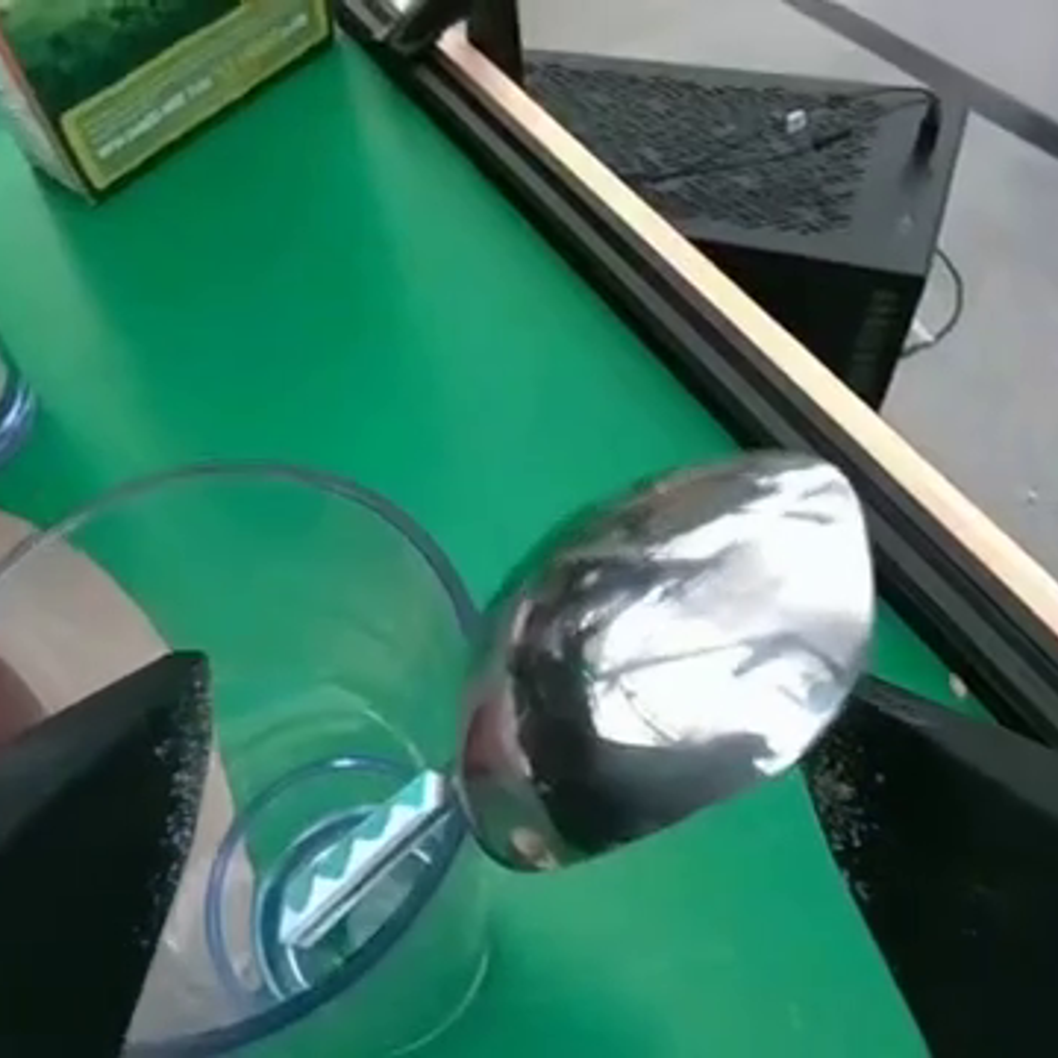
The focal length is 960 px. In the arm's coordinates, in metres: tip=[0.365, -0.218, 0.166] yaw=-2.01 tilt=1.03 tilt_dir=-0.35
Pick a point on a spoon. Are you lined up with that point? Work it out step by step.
Spoon: at (659, 662)
Where the gripper would land if lowered straight down: (556, 1012)
Gap right in the image ≈ 0.016 m
Gap up in the image ≈ -0.005 m (measured in the arm's xy plane; from this camera angle, the point appears above the landing spot)
Image right, in the arm's axes = (cos(yaw), sin(yaw)) = (cos(-2.01), sin(-2.01)) = (-0.425, -0.905)
Image up, in the arm's axes = (-sin(yaw), cos(yaw)) = (0.905, -0.425)
Move = gap right × image right + gap up × image up = 0.016 × (-0.425, -0.905) + (-0.005) × (0.905, -0.425) = (-0.011, -0.012) m
New position = tip + move = (0.365, -0.218) + (-0.011, -0.012) = (0.354, -0.230) m
Distance to move = √((-0.011)² + (-0.012)²) = 0.016 m
Lined up (within 0.02 m)? 0.016 < 0.02, so yes
